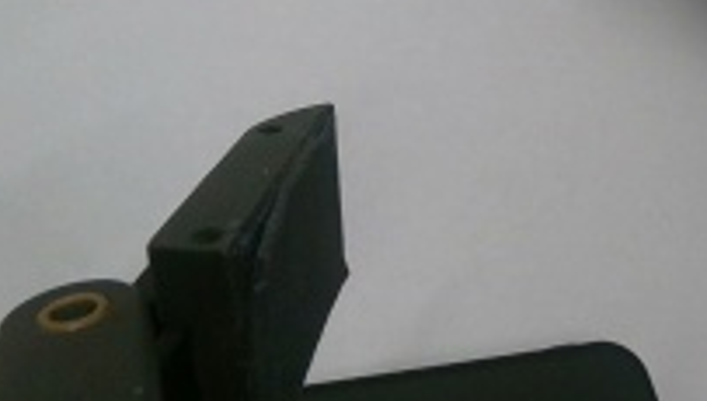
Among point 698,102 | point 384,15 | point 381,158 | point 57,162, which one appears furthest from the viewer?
point 698,102

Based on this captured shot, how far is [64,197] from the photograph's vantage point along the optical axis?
19.7 cm

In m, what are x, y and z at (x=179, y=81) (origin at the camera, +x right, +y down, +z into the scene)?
(-0.047, -0.033, 0.221)

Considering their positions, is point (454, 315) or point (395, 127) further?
point (395, 127)

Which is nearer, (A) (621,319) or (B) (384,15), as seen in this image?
(A) (621,319)

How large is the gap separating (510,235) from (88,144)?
116 millimetres

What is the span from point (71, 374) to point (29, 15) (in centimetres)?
18.0

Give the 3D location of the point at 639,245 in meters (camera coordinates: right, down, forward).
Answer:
(0.092, 0.015, 0.233)

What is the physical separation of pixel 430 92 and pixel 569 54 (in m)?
0.065

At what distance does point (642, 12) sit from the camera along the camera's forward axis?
296 mm

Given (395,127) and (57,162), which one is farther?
(395,127)

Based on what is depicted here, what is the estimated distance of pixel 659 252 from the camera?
23.4 cm

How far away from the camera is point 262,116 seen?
0.222 metres

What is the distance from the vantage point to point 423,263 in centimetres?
21.1

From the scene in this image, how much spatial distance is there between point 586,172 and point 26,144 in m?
0.161

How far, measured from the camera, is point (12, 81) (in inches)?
8.22

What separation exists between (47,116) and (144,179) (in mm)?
29

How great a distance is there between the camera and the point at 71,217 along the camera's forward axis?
0.637 feet

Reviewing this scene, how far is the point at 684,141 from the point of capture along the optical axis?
0.862ft

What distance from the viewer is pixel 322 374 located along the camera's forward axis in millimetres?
189

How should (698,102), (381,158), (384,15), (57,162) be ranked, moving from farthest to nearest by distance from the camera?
(698,102) > (384,15) > (381,158) > (57,162)

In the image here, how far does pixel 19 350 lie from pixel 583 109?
0.222 m

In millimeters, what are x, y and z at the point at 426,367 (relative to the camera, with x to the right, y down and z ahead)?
(19, 42, 196)
